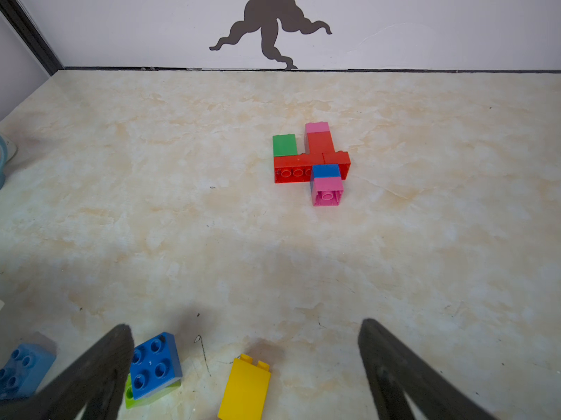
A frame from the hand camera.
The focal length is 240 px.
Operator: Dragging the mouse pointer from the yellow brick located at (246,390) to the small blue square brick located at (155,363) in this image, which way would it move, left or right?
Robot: left
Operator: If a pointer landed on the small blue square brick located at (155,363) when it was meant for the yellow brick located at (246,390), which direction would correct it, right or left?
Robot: right
